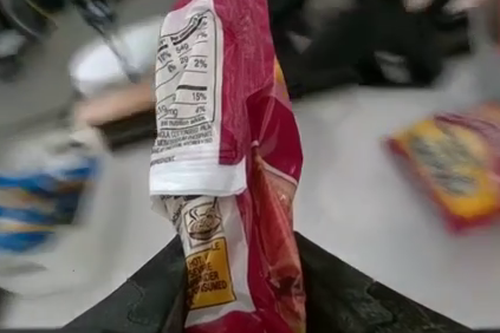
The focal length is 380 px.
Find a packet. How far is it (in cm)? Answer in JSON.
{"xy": [226, 151], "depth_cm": 8.2}
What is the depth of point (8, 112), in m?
2.983
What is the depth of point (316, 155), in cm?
41.9
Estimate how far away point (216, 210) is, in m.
0.081
